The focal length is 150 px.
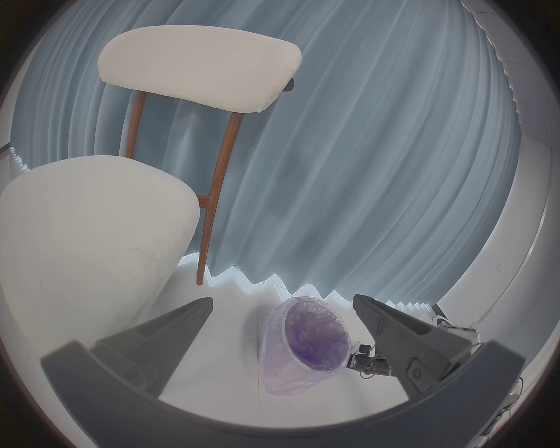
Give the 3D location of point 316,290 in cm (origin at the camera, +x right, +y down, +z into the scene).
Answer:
(21.0, 37.1, 80.3)

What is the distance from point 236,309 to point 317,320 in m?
0.32

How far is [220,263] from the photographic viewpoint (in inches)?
22.72

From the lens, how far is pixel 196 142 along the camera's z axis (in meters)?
0.35

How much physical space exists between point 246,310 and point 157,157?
0.67 m

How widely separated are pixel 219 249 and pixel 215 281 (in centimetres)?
19.8

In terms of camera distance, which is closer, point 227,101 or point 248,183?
point 227,101

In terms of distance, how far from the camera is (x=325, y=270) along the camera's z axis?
726 millimetres

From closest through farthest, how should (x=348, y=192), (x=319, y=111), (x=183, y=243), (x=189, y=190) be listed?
(x=183, y=243) < (x=189, y=190) < (x=319, y=111) < (x=348, y=192)

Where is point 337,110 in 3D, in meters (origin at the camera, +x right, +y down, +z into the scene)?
(0.164, -0.324, 0.347)

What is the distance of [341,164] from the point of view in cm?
48.7

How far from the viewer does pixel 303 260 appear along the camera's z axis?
28.02 inches

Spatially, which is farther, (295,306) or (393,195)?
(393,195)

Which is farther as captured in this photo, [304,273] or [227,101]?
[304,273]

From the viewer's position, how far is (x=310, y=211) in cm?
53.4

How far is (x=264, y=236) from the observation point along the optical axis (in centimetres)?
56.7

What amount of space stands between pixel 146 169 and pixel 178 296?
48.1 cm

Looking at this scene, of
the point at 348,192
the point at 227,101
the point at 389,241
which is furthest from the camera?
the point at 389,241

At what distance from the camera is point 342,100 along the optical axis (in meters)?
0.33

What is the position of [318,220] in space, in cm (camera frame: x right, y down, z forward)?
(15.8, -2.0, 60.3)

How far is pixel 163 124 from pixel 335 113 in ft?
1.74

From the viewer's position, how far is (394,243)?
0.63 m

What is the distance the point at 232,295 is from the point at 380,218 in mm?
714
